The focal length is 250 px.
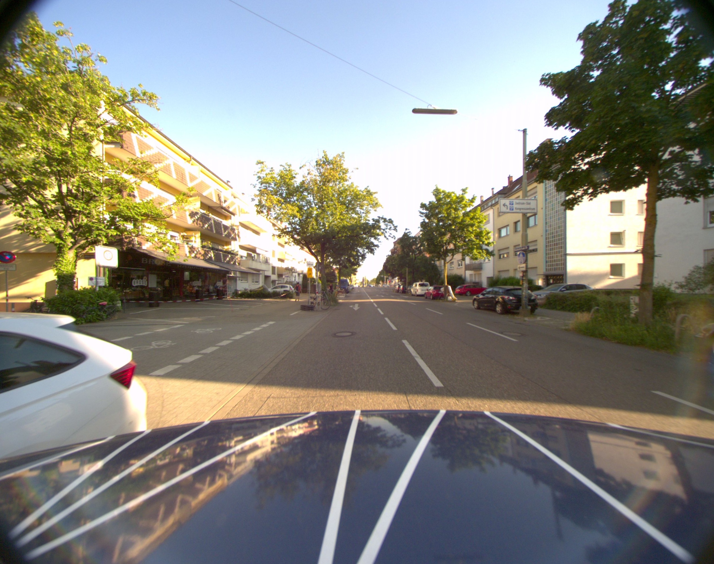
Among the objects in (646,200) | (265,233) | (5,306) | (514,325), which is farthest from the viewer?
(265,233)

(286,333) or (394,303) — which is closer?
(286,333)

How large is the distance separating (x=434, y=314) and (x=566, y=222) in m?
18.1

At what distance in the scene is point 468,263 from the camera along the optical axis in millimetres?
38957

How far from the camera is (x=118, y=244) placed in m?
13.3

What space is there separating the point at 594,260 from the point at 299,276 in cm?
5070

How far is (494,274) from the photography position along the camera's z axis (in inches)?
1324

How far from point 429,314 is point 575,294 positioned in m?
8.25

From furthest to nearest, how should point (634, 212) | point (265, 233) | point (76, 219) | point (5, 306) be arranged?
point (265, 233) → point (634, 212) → point (5, 306) → point (76, 219)

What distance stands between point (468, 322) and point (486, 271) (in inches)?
1160

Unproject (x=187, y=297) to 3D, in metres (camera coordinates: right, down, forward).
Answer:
(-14.07, 1.07, 20.67)

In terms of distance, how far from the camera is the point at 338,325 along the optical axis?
1024 centimetres

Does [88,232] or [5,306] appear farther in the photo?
[5,306]

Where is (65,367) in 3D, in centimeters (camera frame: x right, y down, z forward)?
(-190, 54, 162)

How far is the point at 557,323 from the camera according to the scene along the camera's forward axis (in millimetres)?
10199

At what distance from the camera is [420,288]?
3157 cm

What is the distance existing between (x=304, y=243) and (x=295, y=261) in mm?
35670

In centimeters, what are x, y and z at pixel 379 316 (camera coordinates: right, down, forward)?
(104, 153, 1220)

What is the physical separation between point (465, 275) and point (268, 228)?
107 ft

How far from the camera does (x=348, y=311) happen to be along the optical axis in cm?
1577

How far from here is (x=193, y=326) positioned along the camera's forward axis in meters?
9.91

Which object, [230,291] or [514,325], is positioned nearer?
[514,325]

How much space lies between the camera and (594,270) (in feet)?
71.2
